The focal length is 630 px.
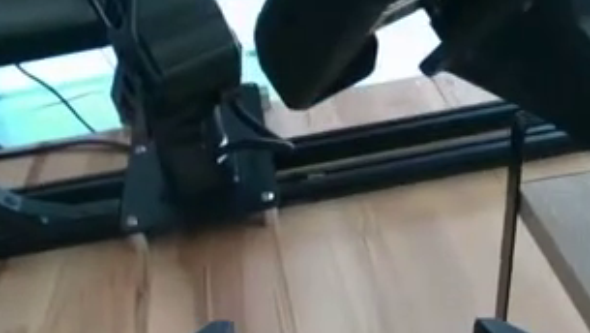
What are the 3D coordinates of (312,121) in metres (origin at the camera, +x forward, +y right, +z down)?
(0.614, 0.017, -0.043)

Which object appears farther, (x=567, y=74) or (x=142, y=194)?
(x=142, y=194)

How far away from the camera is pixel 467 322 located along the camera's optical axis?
1.283 feet

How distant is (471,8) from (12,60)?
2.476 feet

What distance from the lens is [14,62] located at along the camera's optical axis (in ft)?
2.626

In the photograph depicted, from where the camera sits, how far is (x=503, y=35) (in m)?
0.185

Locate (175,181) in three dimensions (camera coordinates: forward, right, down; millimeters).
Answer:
(499, -94, 12)

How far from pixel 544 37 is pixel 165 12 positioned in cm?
28.0

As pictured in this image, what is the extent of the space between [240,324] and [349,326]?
0.073 m

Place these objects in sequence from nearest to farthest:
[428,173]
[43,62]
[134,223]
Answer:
[134,223] → [428,173] → [43,62]

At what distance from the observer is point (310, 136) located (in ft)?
1.844

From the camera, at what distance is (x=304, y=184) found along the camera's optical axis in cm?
51.6

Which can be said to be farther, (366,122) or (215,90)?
(366,122)

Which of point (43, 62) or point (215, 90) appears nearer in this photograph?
point (215, 90)

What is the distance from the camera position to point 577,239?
233 millimetres

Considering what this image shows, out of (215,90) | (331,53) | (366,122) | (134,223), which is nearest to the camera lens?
(331,53)

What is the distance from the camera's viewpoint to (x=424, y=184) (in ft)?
1.708

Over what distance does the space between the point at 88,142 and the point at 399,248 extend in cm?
35.5

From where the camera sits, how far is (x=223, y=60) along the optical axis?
1.389 feet

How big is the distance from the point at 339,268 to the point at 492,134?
19.7 cm

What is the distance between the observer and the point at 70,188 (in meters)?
0.546

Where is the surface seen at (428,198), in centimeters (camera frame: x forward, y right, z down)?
(50.4, 10.8, 2.6)

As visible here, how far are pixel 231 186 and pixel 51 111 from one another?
0.324 m
